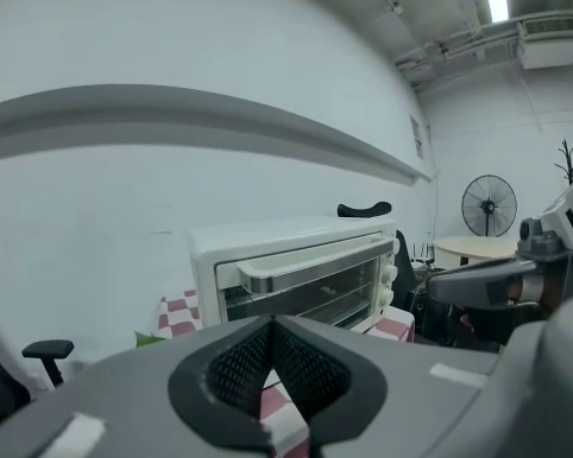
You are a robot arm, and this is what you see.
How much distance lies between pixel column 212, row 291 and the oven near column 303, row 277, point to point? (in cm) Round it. I'd say 10 cm.
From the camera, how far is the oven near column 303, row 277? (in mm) 201 mm.
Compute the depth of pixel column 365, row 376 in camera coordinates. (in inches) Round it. It's roughly 2 in from the lens.
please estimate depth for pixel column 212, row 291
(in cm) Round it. The depth is 18 cm.
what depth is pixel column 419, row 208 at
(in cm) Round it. Roughly 208 cm from the viewpoint.
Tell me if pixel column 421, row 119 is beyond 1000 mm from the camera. Yes
